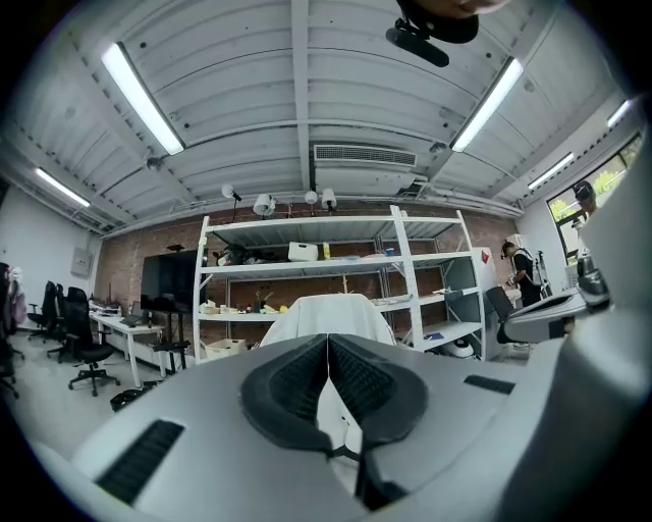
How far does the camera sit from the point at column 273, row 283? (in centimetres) 182 cm
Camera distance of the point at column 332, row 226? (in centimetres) 157 cm
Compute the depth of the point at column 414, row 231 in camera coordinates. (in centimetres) 182 cm
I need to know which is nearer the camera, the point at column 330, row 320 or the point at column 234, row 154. the point at column 330, row 320
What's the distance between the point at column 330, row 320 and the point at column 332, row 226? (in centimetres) 119 cm
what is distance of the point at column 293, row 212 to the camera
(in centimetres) 212 cm
